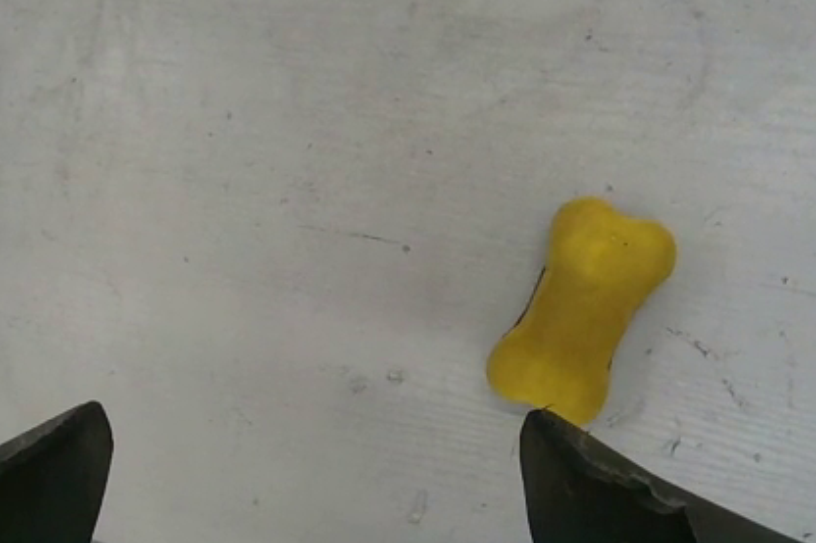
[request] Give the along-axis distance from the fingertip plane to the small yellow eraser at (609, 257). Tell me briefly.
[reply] The axial distance from the jaws to the small yellow eraser at (609, 257) is 93 millimeters.
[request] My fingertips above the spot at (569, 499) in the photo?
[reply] Yes.
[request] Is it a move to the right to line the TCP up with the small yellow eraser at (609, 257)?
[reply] Yes
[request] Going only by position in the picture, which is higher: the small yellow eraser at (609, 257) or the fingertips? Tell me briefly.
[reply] In the picture, the small yellow eraser at (609, 257) appears higher than the fingertips.
